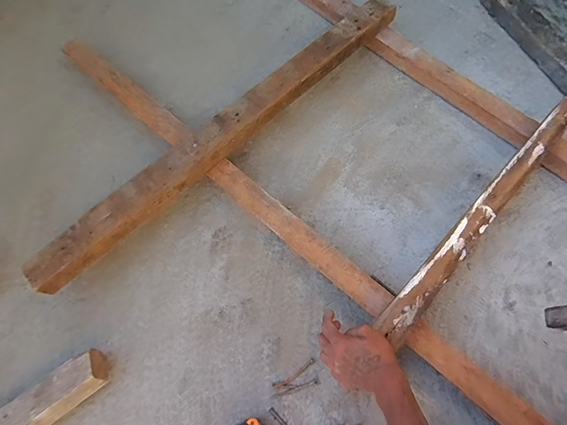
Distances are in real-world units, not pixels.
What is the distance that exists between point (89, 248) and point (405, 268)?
54.2 cm

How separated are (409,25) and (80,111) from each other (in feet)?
2.727

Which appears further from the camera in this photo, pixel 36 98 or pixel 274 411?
pixel 36 98

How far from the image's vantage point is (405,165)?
26.25 inches

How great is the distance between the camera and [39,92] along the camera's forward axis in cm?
83.4

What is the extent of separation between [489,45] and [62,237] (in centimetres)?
100.0

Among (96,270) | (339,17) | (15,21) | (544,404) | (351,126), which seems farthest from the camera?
(15,21)

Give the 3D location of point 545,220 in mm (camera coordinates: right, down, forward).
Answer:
(507, 14, 594)

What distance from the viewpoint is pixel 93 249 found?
0.584 m

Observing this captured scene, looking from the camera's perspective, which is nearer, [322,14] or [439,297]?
[439,297]

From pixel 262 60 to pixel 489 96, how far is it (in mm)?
533

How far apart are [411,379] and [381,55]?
27.41 inches

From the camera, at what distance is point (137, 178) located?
0.611m

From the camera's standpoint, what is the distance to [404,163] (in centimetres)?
66.9

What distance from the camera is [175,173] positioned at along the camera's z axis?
608 millimetres

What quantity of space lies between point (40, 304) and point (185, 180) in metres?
0.339

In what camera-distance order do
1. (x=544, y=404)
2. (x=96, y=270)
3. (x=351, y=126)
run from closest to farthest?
(x=544, y=404)
(x=96, y=270)
(x=351, y=126)

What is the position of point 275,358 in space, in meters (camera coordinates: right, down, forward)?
(-0.010, 0.241, 0.563)

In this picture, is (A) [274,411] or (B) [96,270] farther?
(B) [96,270]

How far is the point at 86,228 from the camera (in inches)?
22.90

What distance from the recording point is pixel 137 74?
2.610ft

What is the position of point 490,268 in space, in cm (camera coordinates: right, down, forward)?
(37.8, 10.2, 57.3)

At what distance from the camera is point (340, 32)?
70.4cm
